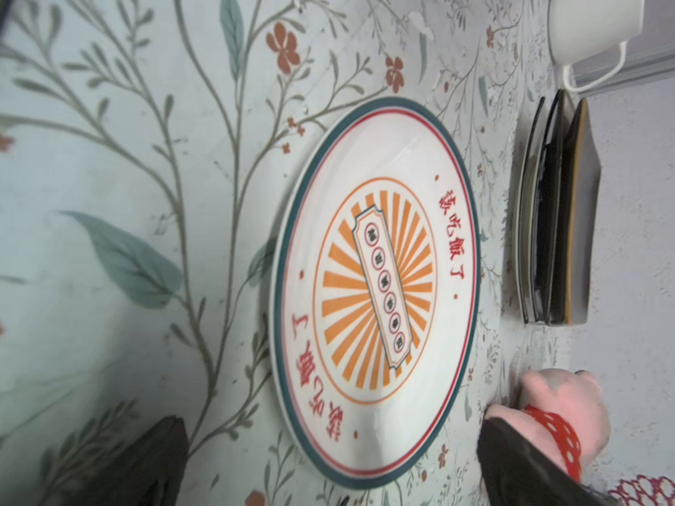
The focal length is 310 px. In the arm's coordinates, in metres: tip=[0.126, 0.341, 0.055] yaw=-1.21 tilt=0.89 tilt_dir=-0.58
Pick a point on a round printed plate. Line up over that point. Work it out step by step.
Round printed plate: pixel (375, 273)
Spot straight below the gripper: (292, 413)
Gap right in the picture: about 0.061 m
Gap up in the picture: about 0.044 m
Picture right, in the arm's axes = (cos(yaw), sin(yaw)) = (cos(-1.21), sin(-1.21)) = (0.353, -0.936)
Picture up, in the arm's axes = (-sin(yaw), cos(yaw)) = (0.936, 0.353)
Move = gap right * picture right + gap up * picture up = 0.061 * (0.353, -0.936) + 0.044 * (0.936, 0.353) = (0.063, -0.042) m
New position = tip + move = (0.126, 0.341) + (0.063, -0.042) = (0.189, 0.299) m
Length of the move = sqrt(0.063^2 + (-0.042)^2) = 0.076 m
Lined up to begin with (within 0.02 m)? 0.076 >= 0.02, so no
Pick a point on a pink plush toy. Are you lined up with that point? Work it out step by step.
Pink plush toy: pixel (561, 420)
Spot straight below the gripper: (292, 413)
Gap right in the picture: about 0.315 m
Gap up in the picture: about -0.101 m
Picture right, in the arm's axes = (cos(yaw), sin(yaw)) = (cos(-1.21), sin(-1.21)) = (0.353, -0.936)
Picture up, in the arm's axes = (-sin(yaw), cos(yaw)) = (0.936, 0.353)
Move = gap right * picture right + gap up * picture up = 0.315 * (0.353, -0.936) + (-0.101) * (0.936, 0.353) = (0.017, -0.330) m
New position = tip + move = (0.126, 0.341) + (0.017, -0.330) = (0.143, 0.011) m
Length of the move = sqrt(0.017^2 + (-0.330)^2) = 0.330 m
Lined up (within 0.02 m)? 0.330 >= 0.02, so no
